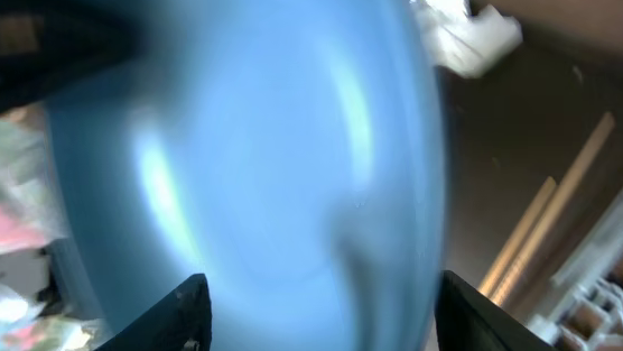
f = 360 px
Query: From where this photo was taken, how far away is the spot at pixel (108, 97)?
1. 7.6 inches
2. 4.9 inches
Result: 1
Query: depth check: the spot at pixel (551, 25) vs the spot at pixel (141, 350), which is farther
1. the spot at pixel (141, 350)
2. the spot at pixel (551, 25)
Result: 2
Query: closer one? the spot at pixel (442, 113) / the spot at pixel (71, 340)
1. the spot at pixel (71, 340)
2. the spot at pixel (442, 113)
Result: 2
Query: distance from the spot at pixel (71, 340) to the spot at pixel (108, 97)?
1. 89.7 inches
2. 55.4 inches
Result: 2
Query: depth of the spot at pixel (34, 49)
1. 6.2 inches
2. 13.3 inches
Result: 1
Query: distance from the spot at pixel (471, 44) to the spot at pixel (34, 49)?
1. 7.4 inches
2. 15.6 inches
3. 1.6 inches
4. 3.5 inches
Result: 2
